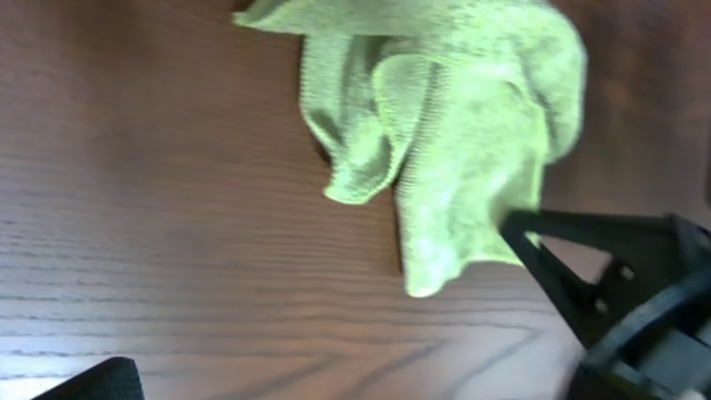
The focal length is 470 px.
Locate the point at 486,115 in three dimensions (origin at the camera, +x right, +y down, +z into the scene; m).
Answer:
(0.064, -0.041, 0.230)

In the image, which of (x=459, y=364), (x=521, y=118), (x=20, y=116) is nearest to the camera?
(x=20, y=116)

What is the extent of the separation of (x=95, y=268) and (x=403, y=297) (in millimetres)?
171

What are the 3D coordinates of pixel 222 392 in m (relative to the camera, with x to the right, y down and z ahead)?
(-0.068, 0.099, 0.234)

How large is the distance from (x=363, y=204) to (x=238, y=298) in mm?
82

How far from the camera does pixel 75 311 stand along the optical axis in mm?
190

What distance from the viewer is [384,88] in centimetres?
21.0

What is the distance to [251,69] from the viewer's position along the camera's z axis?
20.8 centimetres

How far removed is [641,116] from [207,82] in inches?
13.75

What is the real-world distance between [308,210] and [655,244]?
16.1 centimetres

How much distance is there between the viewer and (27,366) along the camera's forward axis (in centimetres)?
18.4

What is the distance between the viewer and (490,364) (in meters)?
0.349

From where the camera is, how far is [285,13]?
20.1cm

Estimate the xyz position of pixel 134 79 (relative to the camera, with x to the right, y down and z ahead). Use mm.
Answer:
(-88, -48, 184)

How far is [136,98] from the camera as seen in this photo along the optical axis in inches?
7.33

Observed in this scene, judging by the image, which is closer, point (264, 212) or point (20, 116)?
point (20, 116)

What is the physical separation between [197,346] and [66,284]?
6.6 cm

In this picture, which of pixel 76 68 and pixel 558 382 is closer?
pixel 76 68

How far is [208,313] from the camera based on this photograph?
22.1 centimetres

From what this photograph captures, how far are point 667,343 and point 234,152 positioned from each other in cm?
19.9

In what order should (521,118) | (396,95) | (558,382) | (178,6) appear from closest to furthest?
(178,6) < (396,95) < (521,118) < (558,382)

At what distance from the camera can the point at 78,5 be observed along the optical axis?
17.0 centimetres

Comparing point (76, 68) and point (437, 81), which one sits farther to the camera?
point (437, 81)
